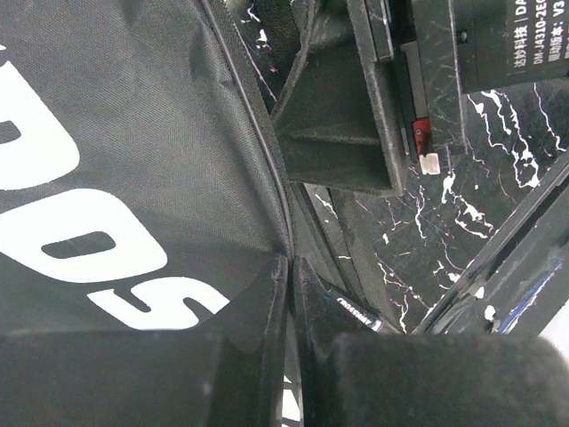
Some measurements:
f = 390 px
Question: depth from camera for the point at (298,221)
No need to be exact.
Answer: The distance from the camera to the point at (298,221) is 24 centimetres.

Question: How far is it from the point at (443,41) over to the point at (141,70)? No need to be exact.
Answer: The estimated distance from the point at (141,70) to the point at (443,41) is 13 centimetres.

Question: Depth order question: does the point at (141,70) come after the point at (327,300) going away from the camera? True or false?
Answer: true

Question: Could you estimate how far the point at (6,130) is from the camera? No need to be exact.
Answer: Measured from the camera, the point at (6,130) is 17 centimetres away.

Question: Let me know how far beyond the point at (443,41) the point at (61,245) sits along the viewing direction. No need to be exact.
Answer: How much farther the point at (61,245) is than the point at (443,41) from the camera: 8 centimetres.

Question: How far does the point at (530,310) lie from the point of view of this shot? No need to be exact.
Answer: From the lens, the point at (530,310) is about 37 centimetres away.

